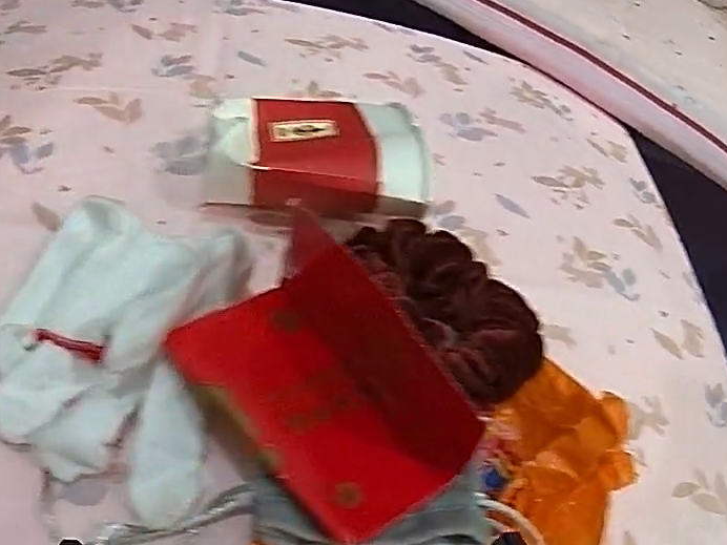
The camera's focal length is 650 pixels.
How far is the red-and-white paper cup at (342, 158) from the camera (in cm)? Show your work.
Physical size ≈ 8.6 cm
Opposite edges: (206, 152), (431, 163)
Apparent size = sqrt((431 - 206)^2 + (163 - 152)^2) = 225 px
Depth = focal length * physical size / apparent size = 650 * 8.6 / 225 = 24.8 cm
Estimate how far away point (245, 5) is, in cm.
36.7
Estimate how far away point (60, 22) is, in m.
0.327
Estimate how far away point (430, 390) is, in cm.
18.2
